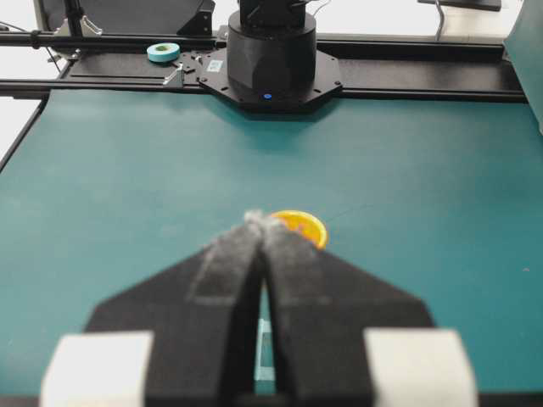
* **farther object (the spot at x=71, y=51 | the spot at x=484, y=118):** spot at x=71, y=51
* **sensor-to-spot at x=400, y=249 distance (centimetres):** 58.9
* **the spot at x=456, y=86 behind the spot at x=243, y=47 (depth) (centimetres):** 13.2
